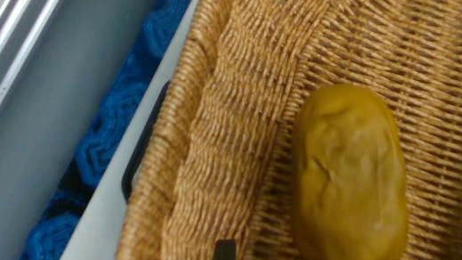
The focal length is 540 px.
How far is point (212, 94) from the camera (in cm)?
26.4
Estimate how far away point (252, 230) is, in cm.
28.1
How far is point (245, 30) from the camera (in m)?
0.282
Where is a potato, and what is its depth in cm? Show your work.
Pixel: (349, 182)
Opposite edges: (293, 186), (405, 186)
Apparent size = 405 − 293 = 112 px
Real size ≈ 4.9 cm
Depth = focal length × real size / apparent size = 540 × 4.9 / 112 = 23.6 cm
